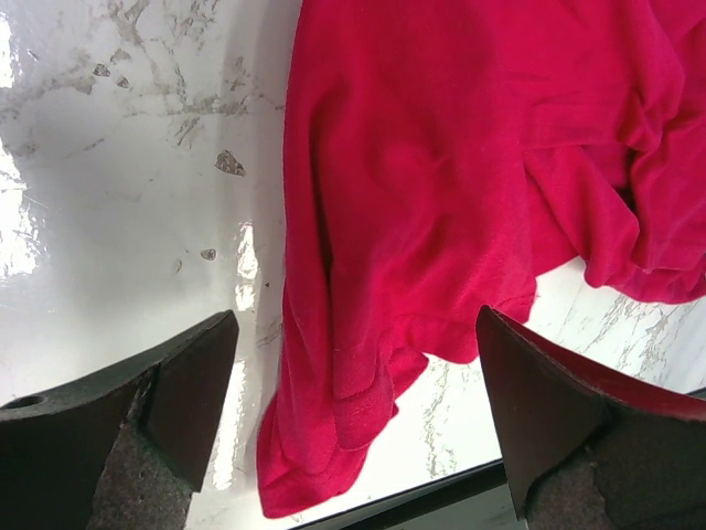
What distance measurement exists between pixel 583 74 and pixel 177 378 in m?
0.205

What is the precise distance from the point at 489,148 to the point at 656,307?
0.300 m

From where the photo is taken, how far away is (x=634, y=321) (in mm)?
353

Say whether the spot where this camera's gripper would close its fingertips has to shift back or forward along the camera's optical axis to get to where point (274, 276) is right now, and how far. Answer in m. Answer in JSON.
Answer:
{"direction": "forward", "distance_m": 0.024}

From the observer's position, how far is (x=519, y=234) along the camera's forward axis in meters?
0.185

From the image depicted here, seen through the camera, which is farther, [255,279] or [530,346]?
[255,279]

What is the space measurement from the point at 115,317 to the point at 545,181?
0.191 m

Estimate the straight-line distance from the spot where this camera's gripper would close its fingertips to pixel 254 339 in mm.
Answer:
56

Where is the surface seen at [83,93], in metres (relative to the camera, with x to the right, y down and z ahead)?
(-0.076, -0.048, 0.118)

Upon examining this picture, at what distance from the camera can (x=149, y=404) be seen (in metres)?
0.087

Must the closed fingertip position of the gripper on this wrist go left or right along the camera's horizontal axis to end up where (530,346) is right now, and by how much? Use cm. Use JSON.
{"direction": "right", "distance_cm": 4.4}

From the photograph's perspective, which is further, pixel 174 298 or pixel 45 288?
pixel 174 298

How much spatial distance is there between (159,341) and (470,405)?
0.683ft

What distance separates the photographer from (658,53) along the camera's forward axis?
0.613 ft

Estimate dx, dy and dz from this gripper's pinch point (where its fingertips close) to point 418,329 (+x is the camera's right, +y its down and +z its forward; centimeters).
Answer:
(3.0, 1.2, 6.1)

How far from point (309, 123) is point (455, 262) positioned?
8.3 cm

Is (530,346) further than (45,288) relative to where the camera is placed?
No

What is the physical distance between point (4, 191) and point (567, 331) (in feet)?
1.044

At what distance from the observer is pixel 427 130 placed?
14.9 cm

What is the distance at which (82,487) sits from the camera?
0.067 meters

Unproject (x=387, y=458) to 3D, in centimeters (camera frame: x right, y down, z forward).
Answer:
(1.8, 12.1, 27.3)

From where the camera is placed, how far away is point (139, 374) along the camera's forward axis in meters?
0.089

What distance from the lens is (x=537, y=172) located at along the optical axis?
0.653 ft

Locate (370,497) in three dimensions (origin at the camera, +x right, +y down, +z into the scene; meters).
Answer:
(0.007, 0.152, 0.284)

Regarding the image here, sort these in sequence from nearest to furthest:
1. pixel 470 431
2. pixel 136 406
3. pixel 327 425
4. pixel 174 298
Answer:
pixel 136 406
pixel 174 298
pixel 327 425
pixel 470 431

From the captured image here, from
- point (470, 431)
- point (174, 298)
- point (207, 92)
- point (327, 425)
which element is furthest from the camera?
point (470, 431)

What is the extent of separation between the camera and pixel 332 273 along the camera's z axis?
0.150 metres
